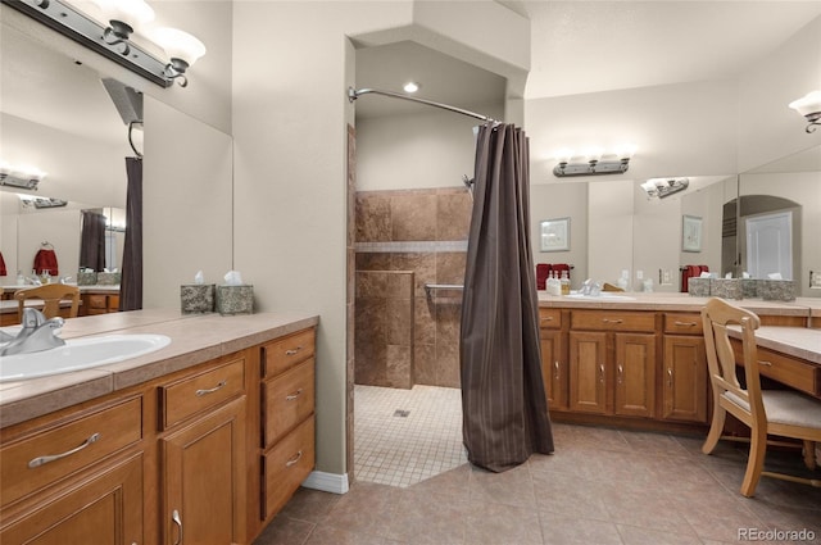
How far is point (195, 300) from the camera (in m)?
1.760
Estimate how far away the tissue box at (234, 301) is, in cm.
179.3
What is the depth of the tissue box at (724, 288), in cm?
259.8
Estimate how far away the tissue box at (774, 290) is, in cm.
242.6
